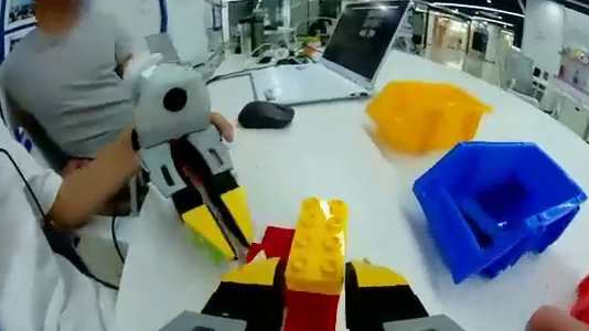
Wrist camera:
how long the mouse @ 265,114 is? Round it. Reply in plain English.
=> Roughly 0.09 metres at its longest.
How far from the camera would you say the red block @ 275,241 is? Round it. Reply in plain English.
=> About 0.17 metres.
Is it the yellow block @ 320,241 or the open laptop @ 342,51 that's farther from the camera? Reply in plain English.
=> The open laptop, I'd say.
